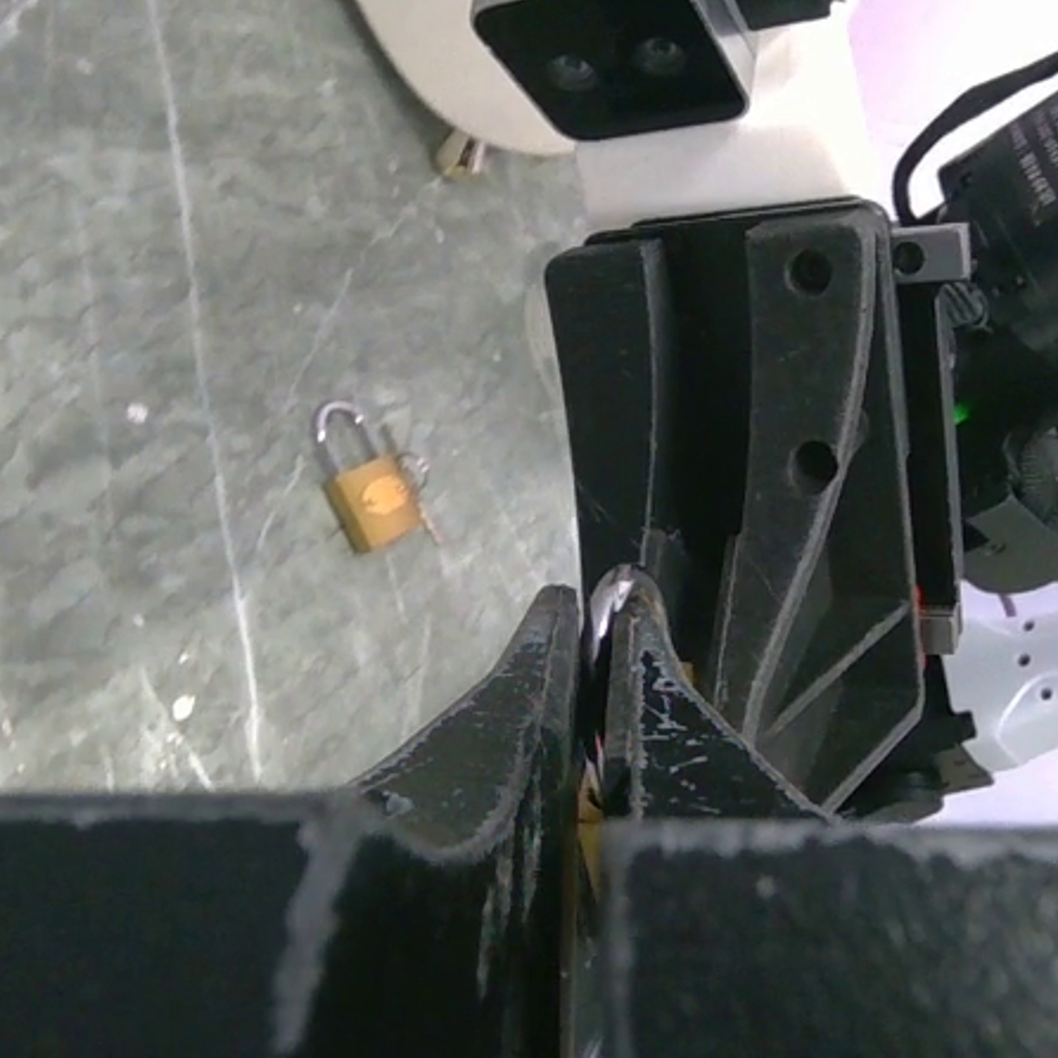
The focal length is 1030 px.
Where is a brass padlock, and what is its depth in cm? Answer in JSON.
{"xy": [373, 499], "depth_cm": 39.0}
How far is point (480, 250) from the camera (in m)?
0.55
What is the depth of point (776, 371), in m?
0.18
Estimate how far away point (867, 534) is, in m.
0.20
